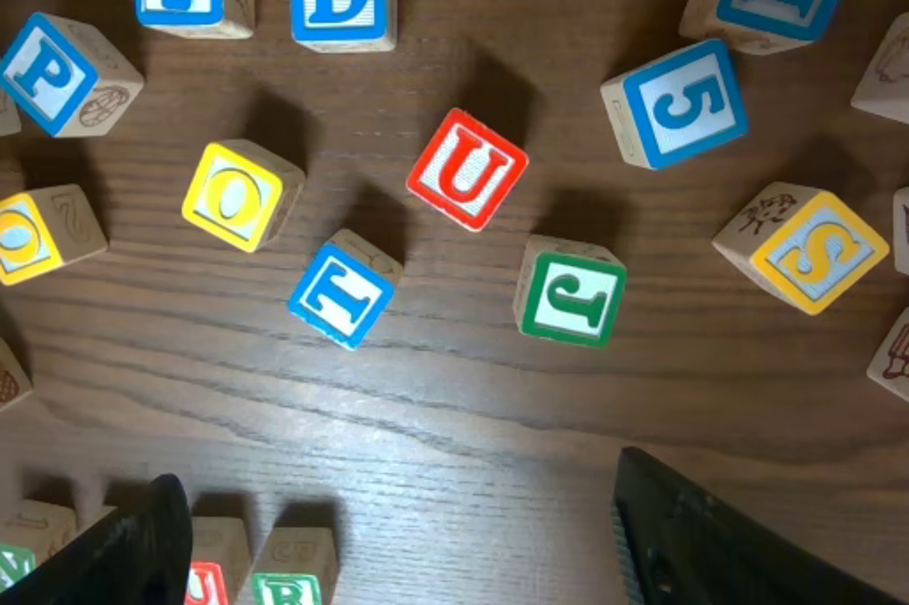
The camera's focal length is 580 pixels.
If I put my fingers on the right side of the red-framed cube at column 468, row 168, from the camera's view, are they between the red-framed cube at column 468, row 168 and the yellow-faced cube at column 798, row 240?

yes

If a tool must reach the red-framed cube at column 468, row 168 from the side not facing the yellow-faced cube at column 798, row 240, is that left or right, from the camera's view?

left

